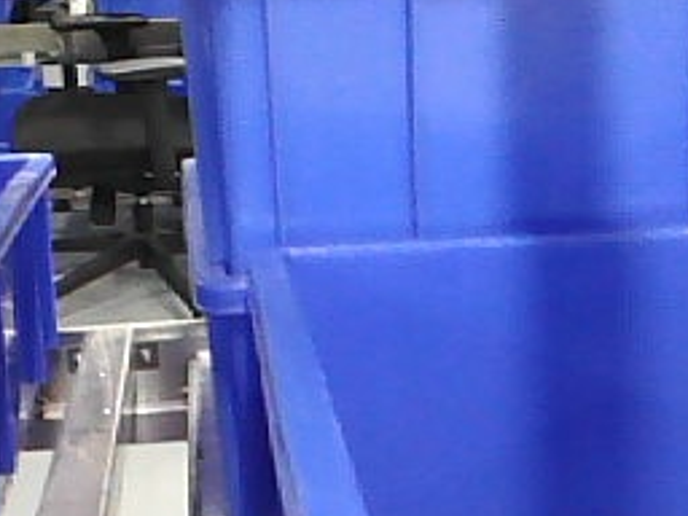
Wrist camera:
* **measured depth of the tall blue crate at pixel (544, 55) (millimeters):** 661
* **farther from camera (the large bin at pixel (681, 511) vs pixel (262, 305)):** large bin at pixel (681, 511)
* **pixel (353, 307) z distance from camera (millimeters):** 611
* **pixel (452, 294) depth value (millimeters):** 610
* **3D dist the tall blue crate at pixel (544, 55) to pixel (353, 307) (millimeters):** 160
* **sensor-to-pixel (399, 184) distance (millimeters):** 670
* **measured depth of pixel (423, 197) (millimeters):** 671
* **depth to pixel (434, 216) (millimeters):** 667
